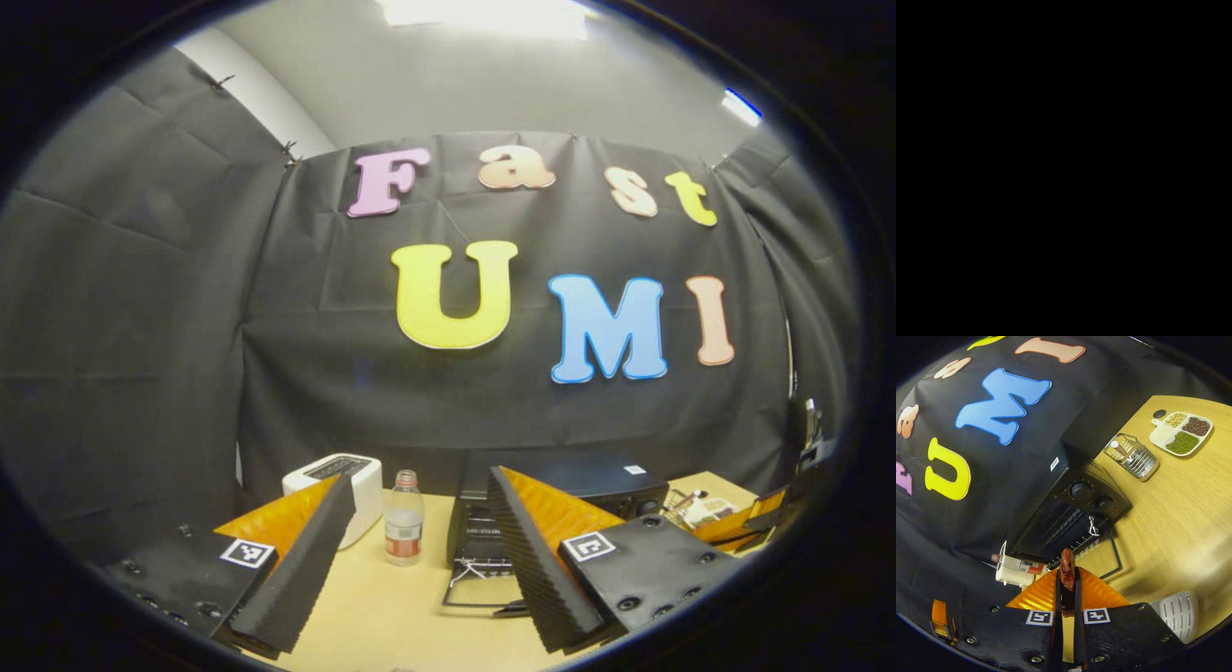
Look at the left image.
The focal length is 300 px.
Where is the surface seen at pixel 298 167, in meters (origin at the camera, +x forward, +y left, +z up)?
(1.019, 0.639, 0.877)

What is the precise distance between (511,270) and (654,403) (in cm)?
60.8

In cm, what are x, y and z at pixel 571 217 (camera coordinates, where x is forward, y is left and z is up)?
(84.2, -41.2, 43.1)

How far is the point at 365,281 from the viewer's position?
33.79 inches

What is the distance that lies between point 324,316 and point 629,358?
0.897 meters

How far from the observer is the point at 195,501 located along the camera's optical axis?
46.2cm

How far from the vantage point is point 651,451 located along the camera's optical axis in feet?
2.169

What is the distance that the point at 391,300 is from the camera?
83.1 centimetres

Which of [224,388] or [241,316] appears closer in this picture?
[224,388]

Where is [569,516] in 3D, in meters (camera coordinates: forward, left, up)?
(0.089, -0.050, -0.079)

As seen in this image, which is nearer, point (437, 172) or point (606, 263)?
point (606, 263)

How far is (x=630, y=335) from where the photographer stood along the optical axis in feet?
2.450

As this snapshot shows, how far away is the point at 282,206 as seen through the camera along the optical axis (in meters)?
0.947

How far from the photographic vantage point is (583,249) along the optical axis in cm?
81.4

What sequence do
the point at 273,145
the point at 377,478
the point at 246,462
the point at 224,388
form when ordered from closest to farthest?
1. the point at 377,478
2. the point at 224,388
3. the point at 246,462
4. the point at 273,145

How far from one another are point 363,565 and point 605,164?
5.165 ft

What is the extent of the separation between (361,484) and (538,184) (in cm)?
112.2

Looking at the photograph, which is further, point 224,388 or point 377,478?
point 224,388

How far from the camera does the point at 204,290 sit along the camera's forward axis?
626mm

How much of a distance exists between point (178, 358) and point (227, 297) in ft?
0.888

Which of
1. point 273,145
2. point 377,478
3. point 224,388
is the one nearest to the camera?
point 377,478

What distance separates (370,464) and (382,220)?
84.2 centimetres

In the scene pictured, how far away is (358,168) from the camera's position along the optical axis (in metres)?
1.012
